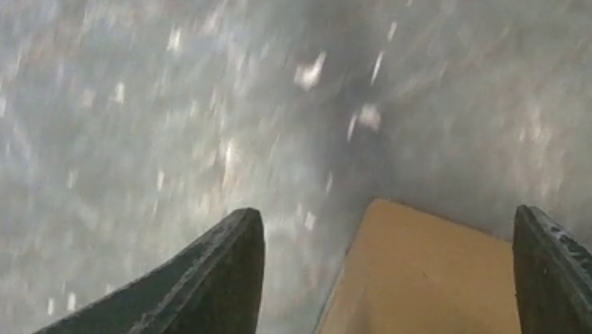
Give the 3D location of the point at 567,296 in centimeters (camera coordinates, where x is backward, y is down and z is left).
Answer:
(-9.7, 1.9, -3.9)

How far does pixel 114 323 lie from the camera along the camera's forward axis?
92 mm

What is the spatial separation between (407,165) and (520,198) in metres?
0.042

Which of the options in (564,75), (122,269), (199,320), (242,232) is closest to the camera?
(199,320)

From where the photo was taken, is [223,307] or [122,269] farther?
[122,269]

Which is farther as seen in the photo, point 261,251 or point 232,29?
point 232,29

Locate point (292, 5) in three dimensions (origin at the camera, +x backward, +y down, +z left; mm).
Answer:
(-232, -54, 1)

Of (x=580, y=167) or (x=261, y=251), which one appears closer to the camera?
(x=261, y=251)

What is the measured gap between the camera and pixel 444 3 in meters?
0.227

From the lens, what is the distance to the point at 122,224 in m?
0.253

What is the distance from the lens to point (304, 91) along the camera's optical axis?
23.8cm

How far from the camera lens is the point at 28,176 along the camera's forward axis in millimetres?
253

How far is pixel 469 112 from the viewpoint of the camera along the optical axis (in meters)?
0.233

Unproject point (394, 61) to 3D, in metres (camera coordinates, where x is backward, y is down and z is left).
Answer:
(-0.232, -0.036, -0.034)

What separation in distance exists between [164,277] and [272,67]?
0.453 ft

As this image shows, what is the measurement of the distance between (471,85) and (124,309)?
0.540ft

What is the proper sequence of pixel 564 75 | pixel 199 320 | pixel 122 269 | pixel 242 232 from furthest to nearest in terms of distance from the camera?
pixel 122 269, pixel 564 75, pixel 242 232, pixel 199 320

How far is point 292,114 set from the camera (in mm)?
240

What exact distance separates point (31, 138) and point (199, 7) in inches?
2.89

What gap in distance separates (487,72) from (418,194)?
0.159 ft

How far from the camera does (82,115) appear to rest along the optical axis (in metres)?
0.247

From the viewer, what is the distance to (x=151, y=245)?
254 millimetres

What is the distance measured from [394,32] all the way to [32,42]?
0.396ft
